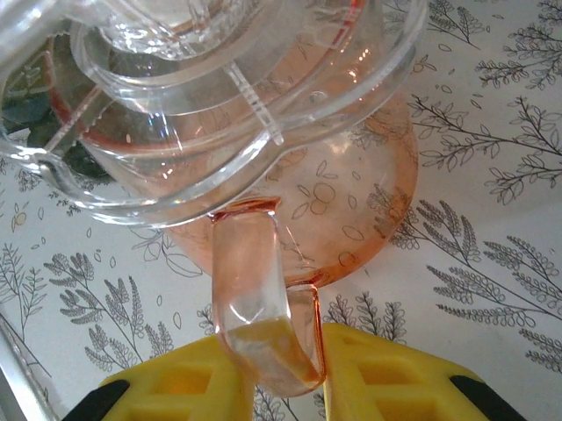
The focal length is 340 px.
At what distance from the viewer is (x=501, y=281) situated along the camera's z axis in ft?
0.381

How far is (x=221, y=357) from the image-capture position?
7.3cm

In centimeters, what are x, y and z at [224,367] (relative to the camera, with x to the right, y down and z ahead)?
(-1.2, 3.2, 7.1)

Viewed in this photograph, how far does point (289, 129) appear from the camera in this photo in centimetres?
6.3

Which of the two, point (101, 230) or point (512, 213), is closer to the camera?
point (512, 213)

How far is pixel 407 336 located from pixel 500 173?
7.1 cm

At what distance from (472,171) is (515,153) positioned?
0.017 metres

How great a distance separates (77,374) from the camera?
0.148 meters

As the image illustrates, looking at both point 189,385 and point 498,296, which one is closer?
point 189,385

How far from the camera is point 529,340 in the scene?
4.25 inches

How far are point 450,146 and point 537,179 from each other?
0.033 metres

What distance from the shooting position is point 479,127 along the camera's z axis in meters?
0.138

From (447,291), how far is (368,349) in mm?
60

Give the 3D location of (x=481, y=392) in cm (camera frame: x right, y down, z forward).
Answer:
(3.4, 3.1, 5.8)

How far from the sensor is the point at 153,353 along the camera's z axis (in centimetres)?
14.2

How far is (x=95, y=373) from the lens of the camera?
14.6cm

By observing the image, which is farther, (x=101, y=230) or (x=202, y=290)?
(x=101, y=230)

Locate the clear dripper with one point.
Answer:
(220, 115)

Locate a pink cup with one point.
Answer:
(351,202)
